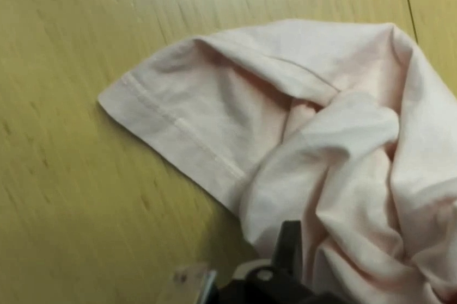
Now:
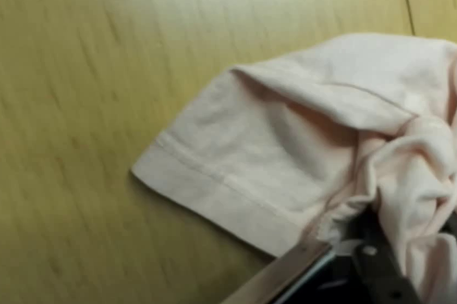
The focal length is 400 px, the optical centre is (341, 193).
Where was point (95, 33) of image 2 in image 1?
[169, 22]
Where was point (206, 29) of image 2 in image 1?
[251, 15]
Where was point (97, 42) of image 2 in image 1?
[170, 29]
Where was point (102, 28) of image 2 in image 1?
[174, 17]
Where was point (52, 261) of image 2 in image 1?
[141, 200]
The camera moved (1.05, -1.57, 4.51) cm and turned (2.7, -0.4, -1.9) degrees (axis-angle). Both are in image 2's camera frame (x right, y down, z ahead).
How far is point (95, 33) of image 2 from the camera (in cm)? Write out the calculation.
In image 1: (169, 22)
Lens distortion: small
Corrected for the turn = (169, 22) rotated by (-2.7, 0.4, 1.9) degrees = (181, 39)
Disparity in x = 181 - 95 = 86 px
Pixels from centre = 181 - 341 = -160 px
Depth = (focal length * move right - pixels from centre * move ahead) / disparity = (400 * 1.05 - (-160) * 4.51) / 86 = (420 - (-721.6)) / 86 = 1141.6 / 86 = 13.3 cm
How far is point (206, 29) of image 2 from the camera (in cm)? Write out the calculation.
In image 1: (251, 15)
Lens distortion: small
Corrected for the turn = (251, 15) rotated by (-2.7, 0.4, 1.9) degrees = (261, 35)
Disparity in x = 261 - 206 = 55 px
Pixels from centre = 261 - 341 = -80 px
Depth = (focal length * move right - pixels from centre * move ahead) / disparity = (400 * 1.05 - (-80) * 4.51) / 55 = (420 - (-360.8)) / 55 = 780.8 / 55 = 14.2 cm
